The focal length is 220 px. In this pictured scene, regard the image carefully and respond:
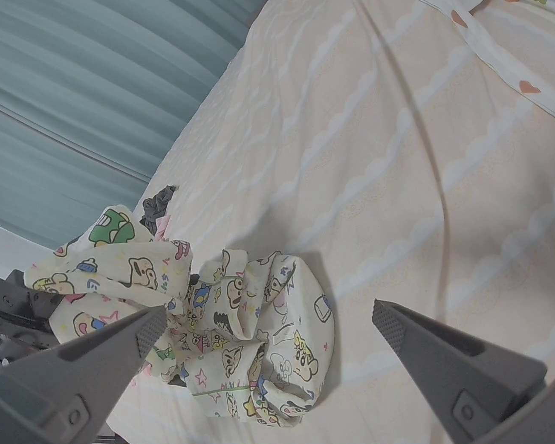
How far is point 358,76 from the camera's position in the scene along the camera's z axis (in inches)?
8.22

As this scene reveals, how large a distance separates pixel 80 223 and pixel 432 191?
8.531 feet

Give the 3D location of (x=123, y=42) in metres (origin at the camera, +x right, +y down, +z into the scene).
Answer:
(-0.903, -1.032, 0.858)

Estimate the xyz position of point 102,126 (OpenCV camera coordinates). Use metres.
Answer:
(-1.230, -0.647, 1.180)

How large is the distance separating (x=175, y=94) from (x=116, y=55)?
460 mm

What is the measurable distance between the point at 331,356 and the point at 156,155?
5.704 feet

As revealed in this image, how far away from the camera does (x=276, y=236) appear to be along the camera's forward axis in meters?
0.301

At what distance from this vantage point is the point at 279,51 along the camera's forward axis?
311 millimetres

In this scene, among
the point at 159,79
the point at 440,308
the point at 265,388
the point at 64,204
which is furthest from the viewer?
the point at 64,204

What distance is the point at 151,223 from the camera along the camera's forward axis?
29.74 inches

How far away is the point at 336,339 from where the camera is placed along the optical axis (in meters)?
0.197

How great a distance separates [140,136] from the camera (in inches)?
52.68

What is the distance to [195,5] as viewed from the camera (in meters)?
0.863

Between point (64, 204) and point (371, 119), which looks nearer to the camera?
point (371, 119)

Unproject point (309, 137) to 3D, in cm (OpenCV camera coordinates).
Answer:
(4.3, -10.9, 27.3)

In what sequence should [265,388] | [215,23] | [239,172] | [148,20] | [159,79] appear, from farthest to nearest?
[159,79] > [215,23] > [148,20] > [239,172] > [265,388]

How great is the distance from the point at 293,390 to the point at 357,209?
18.5 cm

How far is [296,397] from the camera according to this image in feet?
0.580

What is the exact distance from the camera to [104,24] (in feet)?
2.404

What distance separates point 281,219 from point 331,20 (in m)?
0.278

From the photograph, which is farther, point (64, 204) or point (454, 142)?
point (64, 204)

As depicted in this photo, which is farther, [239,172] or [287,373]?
[239,172]

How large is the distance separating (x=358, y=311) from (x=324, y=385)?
7.8 cm
